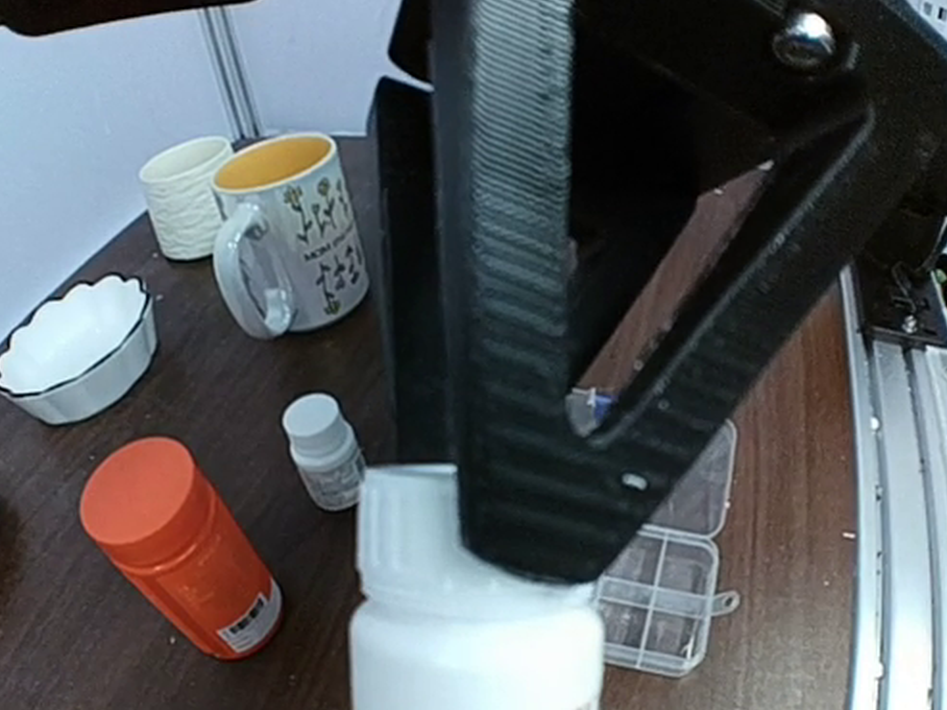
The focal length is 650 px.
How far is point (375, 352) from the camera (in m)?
0.43
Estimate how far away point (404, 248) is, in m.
0.10
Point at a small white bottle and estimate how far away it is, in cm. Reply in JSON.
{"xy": [327, 457], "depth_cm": 31.2}
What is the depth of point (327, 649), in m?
0.28
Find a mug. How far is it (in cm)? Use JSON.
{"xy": [289, 256], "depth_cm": 39.8}
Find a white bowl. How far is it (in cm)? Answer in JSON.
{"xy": [89, 338], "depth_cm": 47.1}
